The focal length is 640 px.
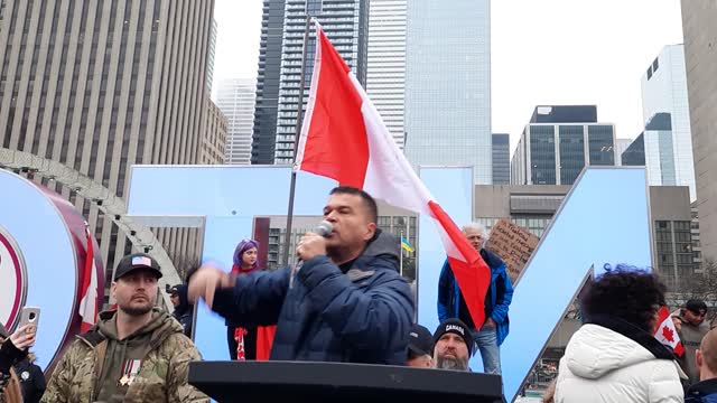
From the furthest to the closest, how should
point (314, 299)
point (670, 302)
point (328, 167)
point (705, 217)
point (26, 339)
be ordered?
point (705, 217), point (670, 302), point (26, 339), point (328, 167), point (314, 299)

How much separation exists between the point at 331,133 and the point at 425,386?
2.31 meters

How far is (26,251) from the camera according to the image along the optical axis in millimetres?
7836

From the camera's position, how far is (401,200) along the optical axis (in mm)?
3123

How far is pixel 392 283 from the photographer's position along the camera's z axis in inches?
82.7

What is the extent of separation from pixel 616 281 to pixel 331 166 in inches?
61.4

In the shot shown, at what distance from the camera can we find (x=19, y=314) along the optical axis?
24.9ft

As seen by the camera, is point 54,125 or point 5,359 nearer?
point 5,359

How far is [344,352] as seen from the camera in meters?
1.94

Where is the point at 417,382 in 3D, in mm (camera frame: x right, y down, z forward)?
(119, 366, 1295)

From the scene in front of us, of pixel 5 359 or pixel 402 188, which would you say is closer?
pixel 402 188

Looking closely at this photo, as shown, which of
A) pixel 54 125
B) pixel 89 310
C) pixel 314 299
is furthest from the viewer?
pixel 54 125

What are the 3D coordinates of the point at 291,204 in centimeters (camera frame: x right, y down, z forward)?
(-33, 1, 313)

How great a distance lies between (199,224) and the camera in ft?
28.1

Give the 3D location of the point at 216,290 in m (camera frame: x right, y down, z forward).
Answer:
(-0.48, 0.30, 2.15)

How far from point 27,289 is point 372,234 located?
668 centimetres

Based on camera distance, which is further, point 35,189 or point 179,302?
point 35,189

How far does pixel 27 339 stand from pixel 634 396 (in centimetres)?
344

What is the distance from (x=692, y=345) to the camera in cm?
588

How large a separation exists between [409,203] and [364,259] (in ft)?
3.09

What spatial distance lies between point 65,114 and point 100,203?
63.0 m

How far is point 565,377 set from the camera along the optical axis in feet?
10.5

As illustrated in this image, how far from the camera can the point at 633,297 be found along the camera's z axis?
10.4ft
